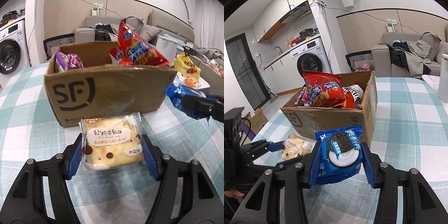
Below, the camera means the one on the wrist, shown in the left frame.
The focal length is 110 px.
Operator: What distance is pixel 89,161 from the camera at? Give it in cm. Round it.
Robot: 10 centimetres
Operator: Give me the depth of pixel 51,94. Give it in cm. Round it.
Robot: 12 centimetres
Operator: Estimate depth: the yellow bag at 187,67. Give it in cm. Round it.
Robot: 62 centimetres
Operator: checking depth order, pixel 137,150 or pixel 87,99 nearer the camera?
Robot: pixel 137,150
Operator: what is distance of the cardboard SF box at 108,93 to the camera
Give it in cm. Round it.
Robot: 15 centimetres
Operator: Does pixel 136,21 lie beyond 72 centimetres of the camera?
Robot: yes
